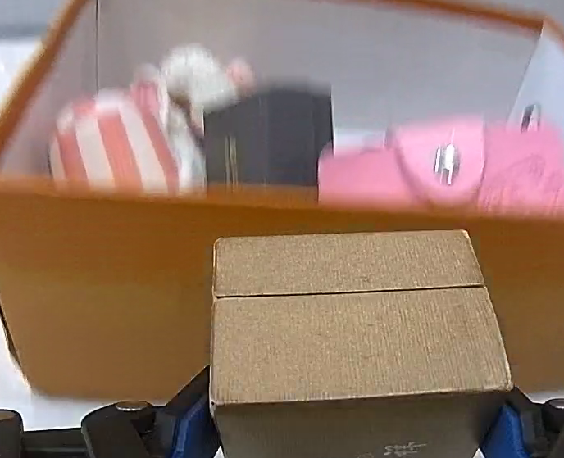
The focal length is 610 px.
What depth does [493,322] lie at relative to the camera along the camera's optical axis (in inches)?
4.48

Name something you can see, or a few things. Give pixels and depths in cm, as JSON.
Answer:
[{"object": "open orange box", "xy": [120, 276], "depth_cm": 19.6}, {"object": "black box", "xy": [271, 137], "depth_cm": 24.2}, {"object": "pink pouch", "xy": [448, 170], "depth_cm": 22.8}, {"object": "small brown cardboard box", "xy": [357, 342], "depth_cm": 11.1}]

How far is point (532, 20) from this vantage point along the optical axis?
36.3 cm

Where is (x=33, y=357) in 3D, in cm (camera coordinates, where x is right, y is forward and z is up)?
(-9.9, 22.5, -5.0)

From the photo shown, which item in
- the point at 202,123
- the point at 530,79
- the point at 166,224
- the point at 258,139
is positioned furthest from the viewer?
the point at 530,79

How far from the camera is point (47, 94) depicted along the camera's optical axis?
249 millimetres

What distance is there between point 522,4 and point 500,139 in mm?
1430

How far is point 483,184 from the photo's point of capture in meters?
0.230

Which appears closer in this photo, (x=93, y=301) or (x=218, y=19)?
(x=93, y=301)

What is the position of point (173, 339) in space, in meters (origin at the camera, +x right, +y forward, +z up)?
(-0.040, 0.220, -0.040)

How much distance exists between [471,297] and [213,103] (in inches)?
8.44

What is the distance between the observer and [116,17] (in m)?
0.345

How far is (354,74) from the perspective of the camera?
1.262 feet

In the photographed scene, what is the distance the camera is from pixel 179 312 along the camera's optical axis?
0.210m

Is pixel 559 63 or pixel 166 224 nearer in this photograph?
pixel 166 224

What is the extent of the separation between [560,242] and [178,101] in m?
0.203

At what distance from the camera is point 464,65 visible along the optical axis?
0.384m

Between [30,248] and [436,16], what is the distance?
285 mm
